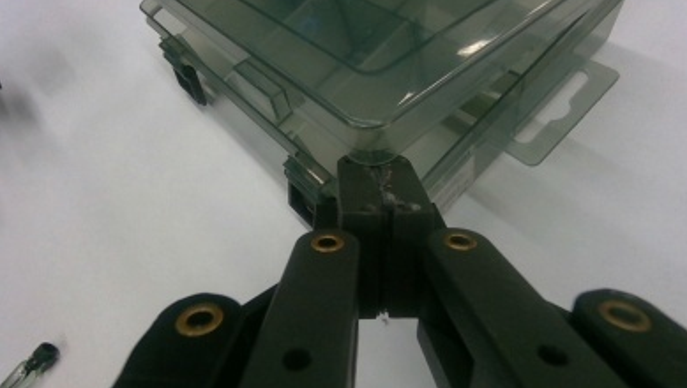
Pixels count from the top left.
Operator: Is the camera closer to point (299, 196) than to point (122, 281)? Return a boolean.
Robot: true
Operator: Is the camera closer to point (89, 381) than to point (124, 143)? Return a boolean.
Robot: true
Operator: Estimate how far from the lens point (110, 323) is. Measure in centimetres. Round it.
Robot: 18
